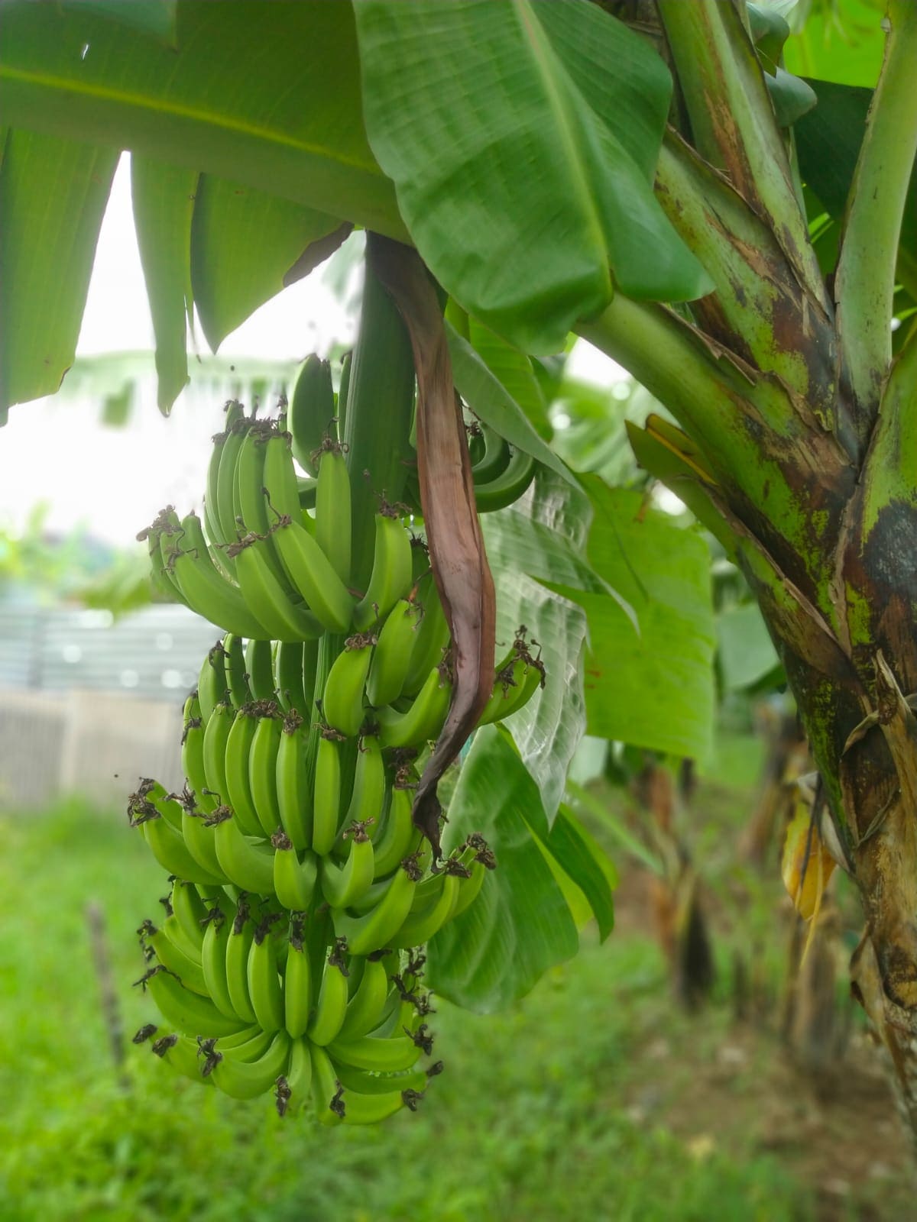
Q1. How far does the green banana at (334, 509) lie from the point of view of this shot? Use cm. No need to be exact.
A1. 127 centimetres

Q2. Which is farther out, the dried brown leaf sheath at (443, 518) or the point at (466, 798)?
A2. The point at (466, 798)

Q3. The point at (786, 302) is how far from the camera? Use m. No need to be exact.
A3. 1.29 metres

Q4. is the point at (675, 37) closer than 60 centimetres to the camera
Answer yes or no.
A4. No

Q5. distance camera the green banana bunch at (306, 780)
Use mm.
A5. 1232 millimetres

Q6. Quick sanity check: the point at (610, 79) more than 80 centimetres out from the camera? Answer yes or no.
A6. Yes

